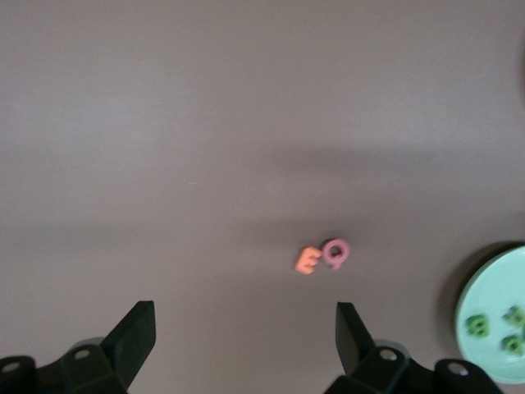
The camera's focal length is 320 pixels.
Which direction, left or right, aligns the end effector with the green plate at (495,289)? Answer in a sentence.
The answer is right.

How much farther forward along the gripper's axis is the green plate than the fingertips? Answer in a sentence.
That'd be 26.1cm.

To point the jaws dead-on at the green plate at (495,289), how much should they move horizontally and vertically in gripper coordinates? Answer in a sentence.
Move 32.4cm to the right and 8.3cm down.

